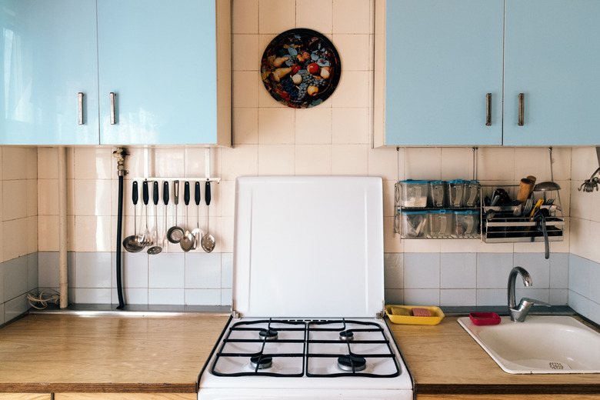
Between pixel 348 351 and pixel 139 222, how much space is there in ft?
3.76

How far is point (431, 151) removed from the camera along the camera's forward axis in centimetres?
197

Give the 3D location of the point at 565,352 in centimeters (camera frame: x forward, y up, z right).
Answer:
(177, -65, 113)

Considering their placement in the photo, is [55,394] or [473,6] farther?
[473,6]

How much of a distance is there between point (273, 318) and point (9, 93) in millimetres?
1403

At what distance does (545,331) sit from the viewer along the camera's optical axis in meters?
1.81

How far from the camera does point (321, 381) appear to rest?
4.47 feet

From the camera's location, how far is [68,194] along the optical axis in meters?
2.01

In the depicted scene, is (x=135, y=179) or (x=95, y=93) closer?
(x=95, y=93)

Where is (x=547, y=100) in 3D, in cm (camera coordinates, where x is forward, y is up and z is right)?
(160, 38, 95)

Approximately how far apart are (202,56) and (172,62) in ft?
0.39

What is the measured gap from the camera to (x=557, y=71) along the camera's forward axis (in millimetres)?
1593

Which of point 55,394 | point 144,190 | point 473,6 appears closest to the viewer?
point 55,394

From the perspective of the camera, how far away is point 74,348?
159 centimetres

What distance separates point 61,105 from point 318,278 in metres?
1.27

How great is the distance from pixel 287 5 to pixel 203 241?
3.85 feet

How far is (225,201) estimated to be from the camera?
1.99 meters

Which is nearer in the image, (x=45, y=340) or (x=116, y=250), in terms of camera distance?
(x=45, y=340)

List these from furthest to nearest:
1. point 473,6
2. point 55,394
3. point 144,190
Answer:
point 144,190
point 473,6
point 55,394

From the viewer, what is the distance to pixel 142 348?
1.59 metres

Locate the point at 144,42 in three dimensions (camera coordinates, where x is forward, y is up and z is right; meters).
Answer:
(1.60, 0.60, -0.60)

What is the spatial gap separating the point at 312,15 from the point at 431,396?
164 centimetres

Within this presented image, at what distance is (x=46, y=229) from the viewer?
6.62 feet
